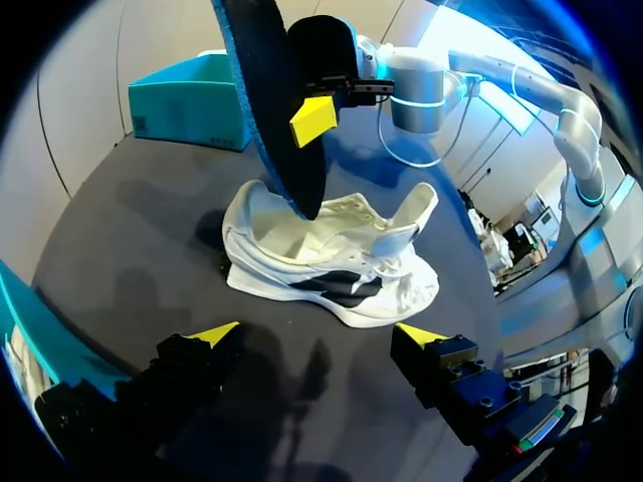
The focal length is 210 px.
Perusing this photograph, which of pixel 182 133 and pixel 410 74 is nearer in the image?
pixel 410 74

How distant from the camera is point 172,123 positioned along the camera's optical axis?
0.29m

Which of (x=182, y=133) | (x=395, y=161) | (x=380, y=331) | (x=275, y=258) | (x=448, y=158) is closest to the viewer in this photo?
(x=275, y=258)

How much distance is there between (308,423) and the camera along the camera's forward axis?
0.574ft

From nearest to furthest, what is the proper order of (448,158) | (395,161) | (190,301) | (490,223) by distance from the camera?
1. (190,301)
2. (395,161)
3. (448,158)
4. (490,223)

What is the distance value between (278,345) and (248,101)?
22.6cm

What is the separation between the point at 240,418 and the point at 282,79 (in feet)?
0.96

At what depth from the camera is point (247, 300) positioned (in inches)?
9.18

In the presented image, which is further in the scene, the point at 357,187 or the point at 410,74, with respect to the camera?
the point at 357,187

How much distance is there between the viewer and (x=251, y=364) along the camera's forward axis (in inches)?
7.73

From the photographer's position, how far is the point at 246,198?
0.17m

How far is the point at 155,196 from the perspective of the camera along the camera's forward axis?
259mm

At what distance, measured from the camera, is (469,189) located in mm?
2030

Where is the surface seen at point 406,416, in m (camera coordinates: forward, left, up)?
(0.201, -0.118, -0.231)

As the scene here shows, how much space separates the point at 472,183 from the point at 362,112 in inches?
81.87

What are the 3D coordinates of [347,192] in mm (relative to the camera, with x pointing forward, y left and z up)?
(391, -53, 102)

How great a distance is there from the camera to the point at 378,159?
20.16 inches

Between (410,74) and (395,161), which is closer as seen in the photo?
(410,74)

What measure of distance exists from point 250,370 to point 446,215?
0.54 meters

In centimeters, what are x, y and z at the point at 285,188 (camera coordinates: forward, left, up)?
(11.5, 1.9, 3.2)

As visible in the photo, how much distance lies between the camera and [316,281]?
20.2cm

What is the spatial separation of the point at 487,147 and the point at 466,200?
699 millimetres

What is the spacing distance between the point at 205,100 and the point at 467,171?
8.389 ft
